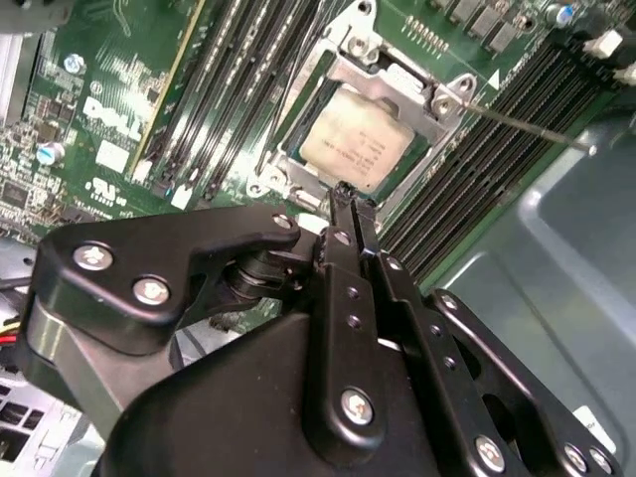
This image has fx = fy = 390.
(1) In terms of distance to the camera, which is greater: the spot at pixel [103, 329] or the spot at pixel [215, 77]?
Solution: spot at pixel [215, 77]
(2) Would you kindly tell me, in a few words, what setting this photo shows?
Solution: The inside of an open computer.
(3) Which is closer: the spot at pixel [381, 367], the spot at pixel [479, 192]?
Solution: spot at pixel [381, 367]
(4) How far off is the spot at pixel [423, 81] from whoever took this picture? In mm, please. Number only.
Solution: 169
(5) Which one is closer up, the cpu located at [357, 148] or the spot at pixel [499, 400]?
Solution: spot at pixel [499, 400]
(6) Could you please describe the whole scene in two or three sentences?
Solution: A black gripper with silver screws reaches in from the bottom of the photo towards a processor held in a metal socket frame on a green circuit board. Long dark memory slots run diagonally on both sides of the socket. A grey metal panel is visible on the right.
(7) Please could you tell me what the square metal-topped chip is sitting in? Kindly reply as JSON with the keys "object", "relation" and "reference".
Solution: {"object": "square metal-topped chip", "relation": "in", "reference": "metal socket frame"}
